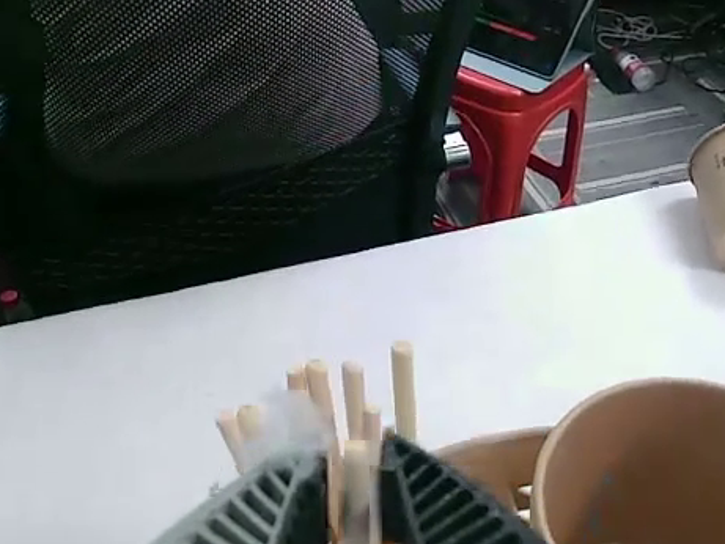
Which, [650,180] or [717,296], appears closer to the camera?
[717,296]

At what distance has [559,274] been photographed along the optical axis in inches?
17.56

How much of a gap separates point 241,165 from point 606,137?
1483 mm

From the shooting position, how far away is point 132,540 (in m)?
0.347

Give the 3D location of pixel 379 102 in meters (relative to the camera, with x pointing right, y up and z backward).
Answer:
(0.015, 0.149, -0.639)

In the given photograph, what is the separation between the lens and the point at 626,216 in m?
0.479

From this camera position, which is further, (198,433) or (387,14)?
(387,14)

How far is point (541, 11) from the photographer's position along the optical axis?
3.817 ft

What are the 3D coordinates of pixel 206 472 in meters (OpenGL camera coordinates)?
(-0.082, -0.106, -0.369)

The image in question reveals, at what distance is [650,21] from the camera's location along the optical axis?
229.2 cm

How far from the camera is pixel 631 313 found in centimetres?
41.9

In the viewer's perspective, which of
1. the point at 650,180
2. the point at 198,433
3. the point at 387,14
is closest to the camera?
the point at 198,433

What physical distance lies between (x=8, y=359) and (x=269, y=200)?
277 mm

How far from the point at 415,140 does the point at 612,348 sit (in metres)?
0.350

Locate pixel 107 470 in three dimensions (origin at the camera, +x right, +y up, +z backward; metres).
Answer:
(-0.136, -0.106, -0.376)

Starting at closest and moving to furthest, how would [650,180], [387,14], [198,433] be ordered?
[198,433] < [387,14] < [650,180]

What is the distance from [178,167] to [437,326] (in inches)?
11.43

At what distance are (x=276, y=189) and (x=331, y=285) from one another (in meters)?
0.214

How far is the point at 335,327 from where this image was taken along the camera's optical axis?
1.417ft

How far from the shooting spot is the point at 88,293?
0.661m

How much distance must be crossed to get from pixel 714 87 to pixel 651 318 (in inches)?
73.51

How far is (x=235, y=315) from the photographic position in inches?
17.56

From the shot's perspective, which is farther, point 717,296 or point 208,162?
point 208,162
